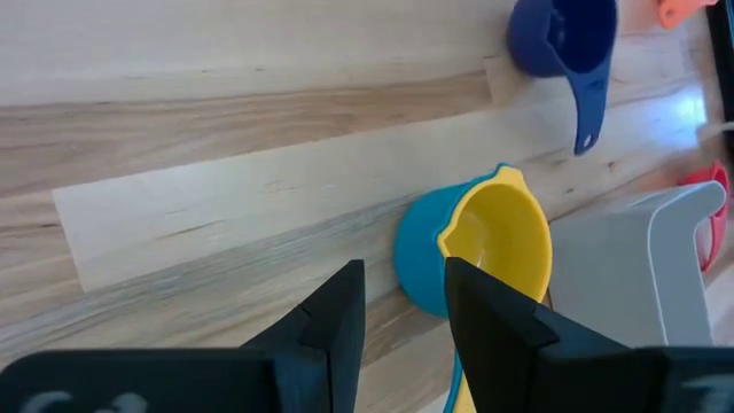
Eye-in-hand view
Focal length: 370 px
Find out if the handle seen at 586,115 is farther than 70 cm from the camera -> No.
Need depth of the surface at 438,202 from the camera. Measure in cm. Leave out the unit. -> 20.4
Has the surface at 354,365 got more than 5 cm of space between it and the camera? -> Yes.
what is distance of the surface at 385,314 to the camera
Measure in cm. Leave out the unit. -> 22.2
How much distance separates the camera from the surface at 553,324, in cm? Leave out the unit. -> 6.5
I'd like to know which is nearer the camera: the surface at 219,59 or the surface at 529,68. -> surface at 219,59
